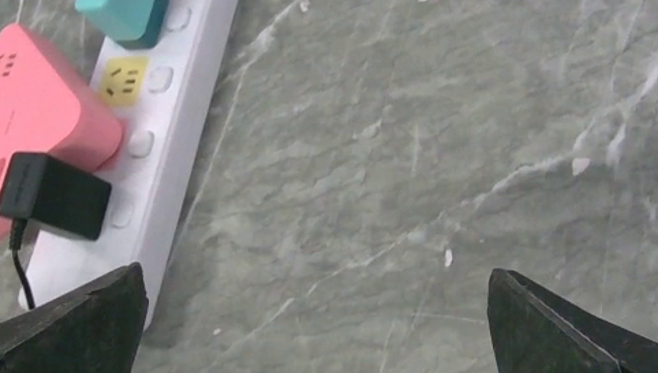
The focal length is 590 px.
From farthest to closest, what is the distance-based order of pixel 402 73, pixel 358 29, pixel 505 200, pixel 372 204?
pixel 358 29 > pixel 402 73 > pixel 372 204 > pixel 505 200

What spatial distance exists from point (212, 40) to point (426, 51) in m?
0.133

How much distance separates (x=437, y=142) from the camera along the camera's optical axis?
307 millimetres

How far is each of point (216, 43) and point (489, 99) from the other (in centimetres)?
17.4

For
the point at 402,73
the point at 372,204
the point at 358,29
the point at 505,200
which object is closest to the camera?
the point at 505,200

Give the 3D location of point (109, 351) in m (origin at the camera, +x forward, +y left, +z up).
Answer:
(0.128, 0.048, -0.036)

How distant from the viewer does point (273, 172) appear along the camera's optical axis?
340 millimetres

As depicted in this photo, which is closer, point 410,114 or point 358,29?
point 410,114

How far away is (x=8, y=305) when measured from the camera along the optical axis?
0.382 m

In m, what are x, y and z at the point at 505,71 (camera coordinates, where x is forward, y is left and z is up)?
(0.306, -0.091, 0.059)

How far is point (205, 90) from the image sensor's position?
1.196 ft

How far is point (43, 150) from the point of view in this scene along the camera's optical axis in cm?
32.7

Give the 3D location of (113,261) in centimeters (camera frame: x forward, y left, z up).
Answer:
(32.2, 11.7, -4.1)

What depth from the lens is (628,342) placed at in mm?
92

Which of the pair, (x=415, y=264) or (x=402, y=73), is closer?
(x=415, y=264)

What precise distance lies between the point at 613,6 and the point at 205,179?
0.241 meters

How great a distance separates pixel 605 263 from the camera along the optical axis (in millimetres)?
255

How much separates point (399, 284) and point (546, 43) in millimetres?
145

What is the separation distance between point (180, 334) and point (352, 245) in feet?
0.357

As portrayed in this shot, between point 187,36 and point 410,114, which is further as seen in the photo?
point 187,36

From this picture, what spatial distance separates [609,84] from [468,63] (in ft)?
0.233

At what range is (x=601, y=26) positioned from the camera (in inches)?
11.63

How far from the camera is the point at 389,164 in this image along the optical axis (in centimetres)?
31.3
